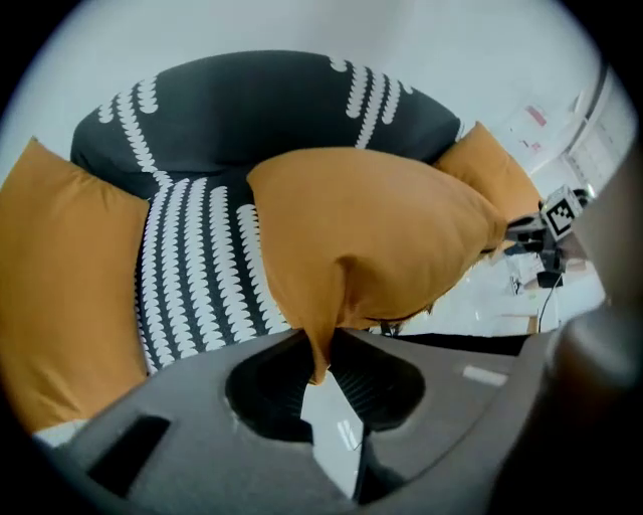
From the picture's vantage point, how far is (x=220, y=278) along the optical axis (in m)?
0.27

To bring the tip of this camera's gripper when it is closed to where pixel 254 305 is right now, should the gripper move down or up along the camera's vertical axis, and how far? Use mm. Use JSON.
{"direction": "down", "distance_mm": 44}

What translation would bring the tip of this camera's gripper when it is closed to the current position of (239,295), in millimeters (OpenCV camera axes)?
(-167, 25, 158)

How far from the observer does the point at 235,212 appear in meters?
0.32

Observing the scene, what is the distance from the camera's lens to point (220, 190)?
34.5cm

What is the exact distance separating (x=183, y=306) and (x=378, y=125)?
730mm

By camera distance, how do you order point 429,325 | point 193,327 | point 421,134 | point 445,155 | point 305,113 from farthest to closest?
point 445,155
point 421,134
point 429,325
point 305,113
point 193,327

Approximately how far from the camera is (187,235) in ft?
0.92

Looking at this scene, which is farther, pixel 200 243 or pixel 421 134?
pixel 421 134

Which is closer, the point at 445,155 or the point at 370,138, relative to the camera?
the point at 370,138

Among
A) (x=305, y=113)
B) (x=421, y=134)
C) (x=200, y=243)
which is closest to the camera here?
(x=200, y=243)

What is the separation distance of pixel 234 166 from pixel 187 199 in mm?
165

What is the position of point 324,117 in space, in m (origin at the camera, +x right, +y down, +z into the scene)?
(0.006, -0.388, 0.342)

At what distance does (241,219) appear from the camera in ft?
1.05

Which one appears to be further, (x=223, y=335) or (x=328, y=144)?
(x=328, y=144)

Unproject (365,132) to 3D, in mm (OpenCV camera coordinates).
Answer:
(144, -406, 413)

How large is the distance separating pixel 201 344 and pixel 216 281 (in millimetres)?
129

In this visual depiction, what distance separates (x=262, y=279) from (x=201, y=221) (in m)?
0.21

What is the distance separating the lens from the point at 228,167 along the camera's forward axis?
37.0 centimetres

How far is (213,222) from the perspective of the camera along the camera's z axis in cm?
30.3

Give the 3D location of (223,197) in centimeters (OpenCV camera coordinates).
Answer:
(-25.0, -14.5, 33.5)

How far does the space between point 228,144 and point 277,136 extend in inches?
5.35

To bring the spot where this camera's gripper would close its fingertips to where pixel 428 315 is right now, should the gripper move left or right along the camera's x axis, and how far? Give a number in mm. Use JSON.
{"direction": "right", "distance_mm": 345}

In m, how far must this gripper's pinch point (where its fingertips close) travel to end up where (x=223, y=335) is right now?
0.25

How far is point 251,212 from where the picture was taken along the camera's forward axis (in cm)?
33.1

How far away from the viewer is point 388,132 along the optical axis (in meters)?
0.43

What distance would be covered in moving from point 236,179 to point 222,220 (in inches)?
5.67
